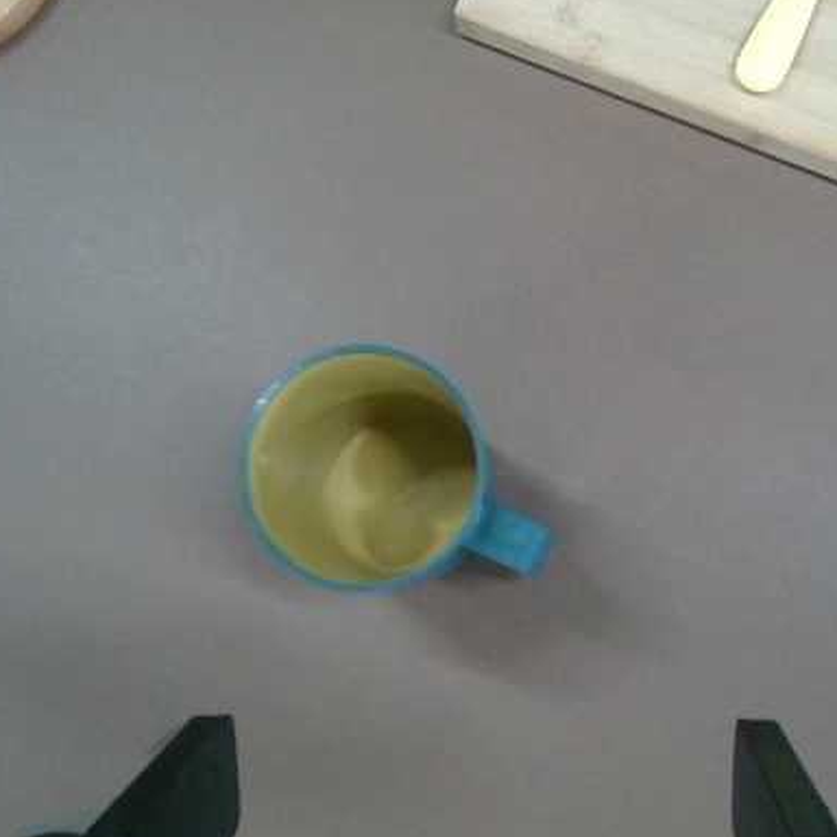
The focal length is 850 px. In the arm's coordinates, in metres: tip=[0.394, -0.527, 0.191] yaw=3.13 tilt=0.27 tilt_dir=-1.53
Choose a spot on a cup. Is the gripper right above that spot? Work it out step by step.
Cup: pixel (365, 452)
Where the gripper would land: (524, 678)
Gap right in the image ≈ -0.068 m
Gap up in the image ≈ 0.098 m
Image right, in the arm's axes = (cos(yaw), sin(yaw)) = (cos(3.13), sin(3.13)) = (-1.000, 0.012)
Image up, in the arm's axes = (-sin(yaw), cos(yaw)) = (-0.012, -1.000)
Move = gap right × image right + gap up × image up = -0.068 × (-1.000, 0.012) + 0.098 × (-0.012, -1.000) = (0.067, -0.099) m
Target = tip + move = (0.394, -0.527) + (0.067, -0.099) = (0.461, -0.626) m
Distance to move = √(0.067² + (-0.099)²) = 0.120 m
Lined up (within 0.02 m)? 0.120 ≥ 0.02, so no
